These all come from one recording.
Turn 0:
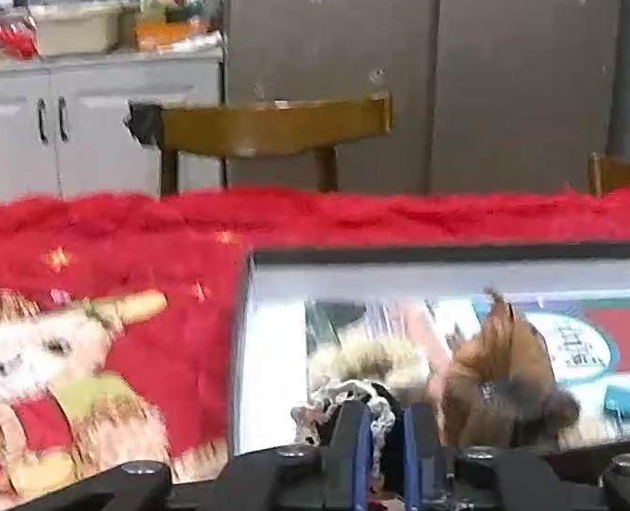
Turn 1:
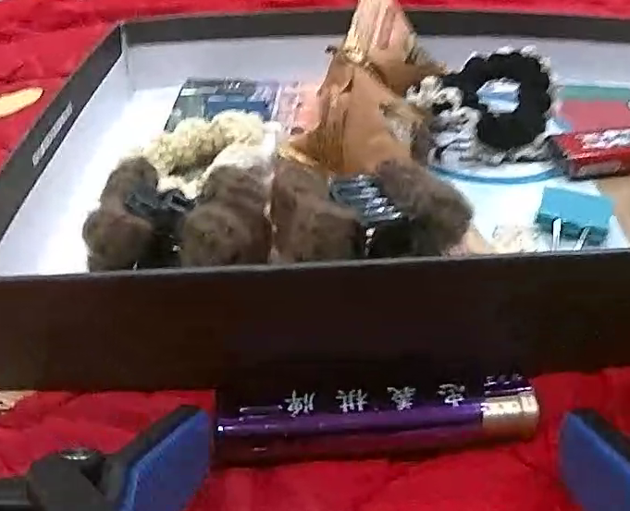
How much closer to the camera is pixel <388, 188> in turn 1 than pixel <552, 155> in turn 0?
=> 1.38 m
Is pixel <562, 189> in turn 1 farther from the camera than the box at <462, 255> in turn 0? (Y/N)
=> N
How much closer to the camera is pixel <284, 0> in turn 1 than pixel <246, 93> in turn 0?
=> 0.97 m
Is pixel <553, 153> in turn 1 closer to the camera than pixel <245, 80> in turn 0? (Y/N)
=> Y
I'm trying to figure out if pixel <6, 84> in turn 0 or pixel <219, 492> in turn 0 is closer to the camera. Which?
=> pixel <219, 492> in turn 0
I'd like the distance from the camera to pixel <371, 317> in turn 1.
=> 0.17 m
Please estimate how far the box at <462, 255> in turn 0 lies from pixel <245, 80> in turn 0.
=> 1.08 m
